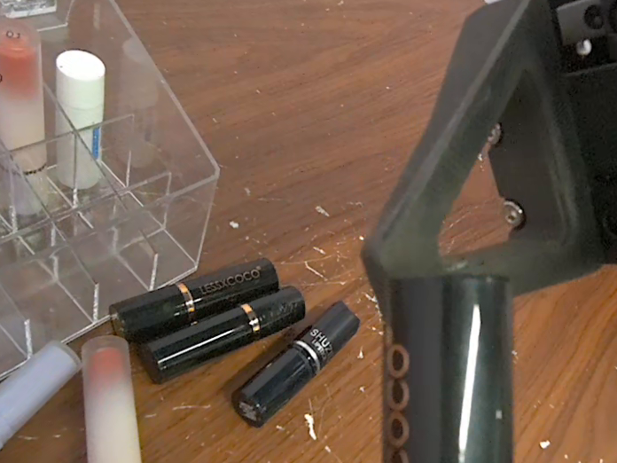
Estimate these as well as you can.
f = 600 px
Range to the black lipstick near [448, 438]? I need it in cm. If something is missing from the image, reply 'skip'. It's roughly 7.8 cm from the lens.
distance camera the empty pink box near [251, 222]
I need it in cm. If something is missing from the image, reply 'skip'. skip
